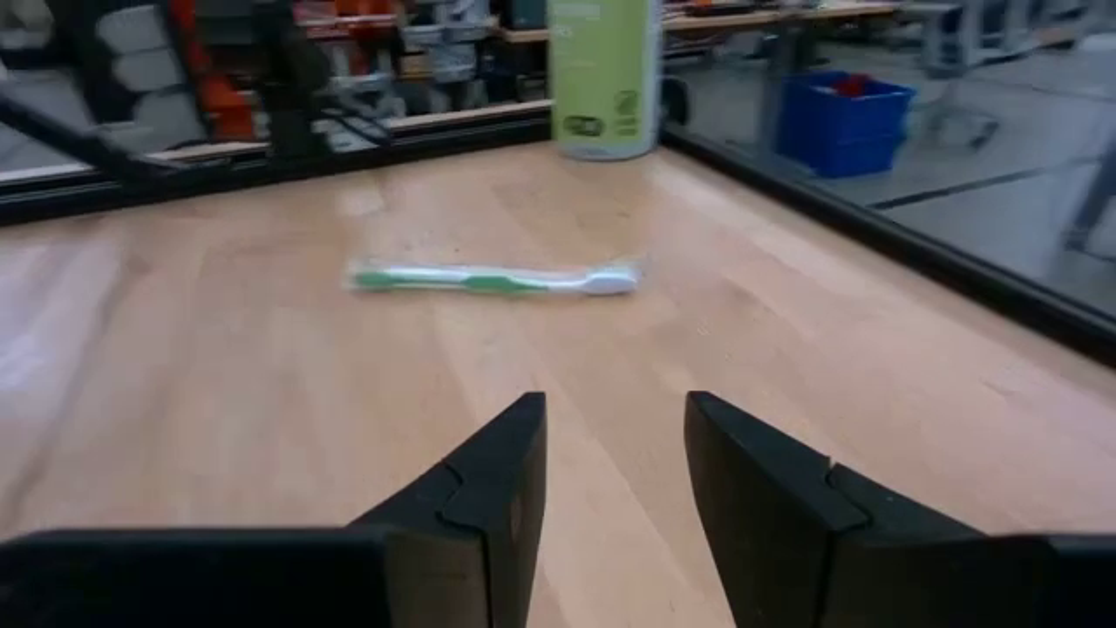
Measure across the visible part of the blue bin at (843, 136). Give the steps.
Real size ~ 56.0 cm
Opposite edges: (782, 112), (902, 140)
Apparent size = sqrt((902 - 782)**2 + (140 - 112)**2) = 123 px
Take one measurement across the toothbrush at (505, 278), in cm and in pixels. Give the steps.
Real size ~ 19.6 cm
Opposite edges: (349, 277), (639, 279)
Apparent size = sqrt((639 - 349)**2 + (279 - 277)**2) = 290 px
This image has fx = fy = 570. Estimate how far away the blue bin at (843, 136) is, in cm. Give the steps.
Distance from the camera = focal length * real size / apparent size = 570 * 56.0 / 123 = 259.5 cm
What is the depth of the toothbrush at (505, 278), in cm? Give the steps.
Distance from the camera = focal length * real size / apparent size = 570 * 19.6 / 290 = 38.5 cm
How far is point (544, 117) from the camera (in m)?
0.646
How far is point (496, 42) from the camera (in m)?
2.005
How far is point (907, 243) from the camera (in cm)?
37.4
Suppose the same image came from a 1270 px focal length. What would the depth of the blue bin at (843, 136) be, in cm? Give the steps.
Distance from the camera = focal length * real size / apparent size = 1270 * 56.0 / 123 = 578.2 cm
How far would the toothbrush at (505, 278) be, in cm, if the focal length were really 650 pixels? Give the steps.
Distance from the camera = focal length * real size / apparent size = 650 * 19.6 / 290 = 43.9 cm
